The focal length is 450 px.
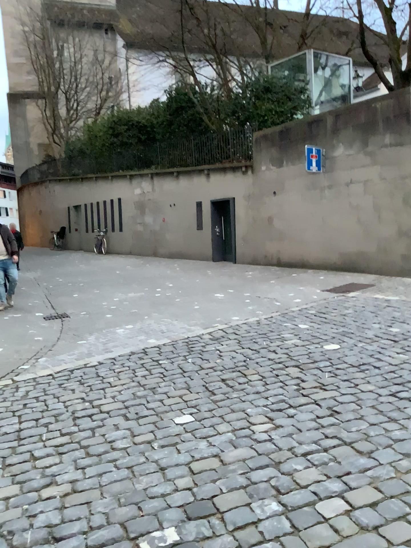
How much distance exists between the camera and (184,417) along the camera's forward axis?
123 inches

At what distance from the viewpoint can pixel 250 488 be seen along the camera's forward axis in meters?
2.17

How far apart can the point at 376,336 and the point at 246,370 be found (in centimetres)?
156

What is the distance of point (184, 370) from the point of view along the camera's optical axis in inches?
163

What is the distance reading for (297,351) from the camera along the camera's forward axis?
439 cm

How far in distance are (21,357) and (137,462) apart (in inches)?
111

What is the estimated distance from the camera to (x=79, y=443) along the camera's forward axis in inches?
112

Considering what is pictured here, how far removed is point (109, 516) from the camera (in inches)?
81.2

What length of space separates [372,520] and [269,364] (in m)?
2.23

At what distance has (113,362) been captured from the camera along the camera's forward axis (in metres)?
4.53

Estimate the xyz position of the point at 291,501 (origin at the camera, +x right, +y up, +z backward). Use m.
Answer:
(0.39, -1.05, -2.05)

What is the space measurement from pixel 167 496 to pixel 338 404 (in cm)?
143

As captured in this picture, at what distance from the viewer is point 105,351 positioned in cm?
485

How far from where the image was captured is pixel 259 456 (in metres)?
2.47

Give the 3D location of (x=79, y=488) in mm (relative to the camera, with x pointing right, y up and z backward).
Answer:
(-643, -1128, -2326)

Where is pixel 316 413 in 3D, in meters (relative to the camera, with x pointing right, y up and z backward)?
(0.73, -0.95, -2.97)
